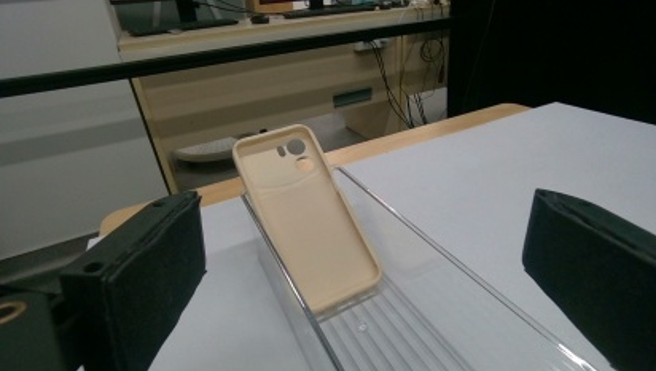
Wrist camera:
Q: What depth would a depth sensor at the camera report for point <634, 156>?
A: Looks like 46.4cm.
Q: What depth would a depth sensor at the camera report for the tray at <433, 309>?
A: Looks like 27.4cm.
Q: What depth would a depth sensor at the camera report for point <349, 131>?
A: Looks like 231.1cm.
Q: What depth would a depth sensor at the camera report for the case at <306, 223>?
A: Looks like 30.6cm.
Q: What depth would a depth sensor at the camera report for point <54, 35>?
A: Looks like 107.6cm.
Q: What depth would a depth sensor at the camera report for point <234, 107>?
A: Looks like 146.3cm.
